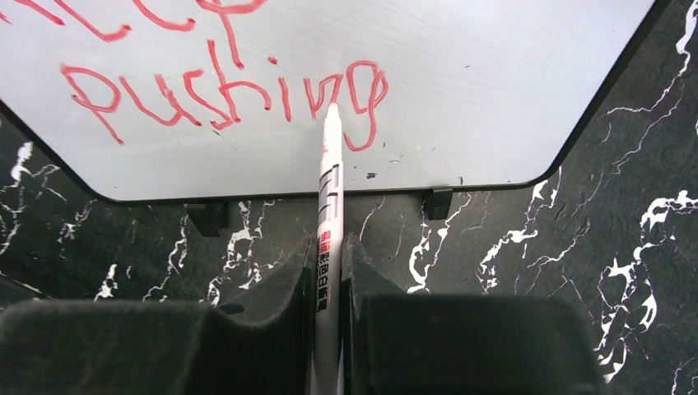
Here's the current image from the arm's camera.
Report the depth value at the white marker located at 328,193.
about 144 mm

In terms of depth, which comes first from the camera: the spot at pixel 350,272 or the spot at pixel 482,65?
the spot at pixel 350,272

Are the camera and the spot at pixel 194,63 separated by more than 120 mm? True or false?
true

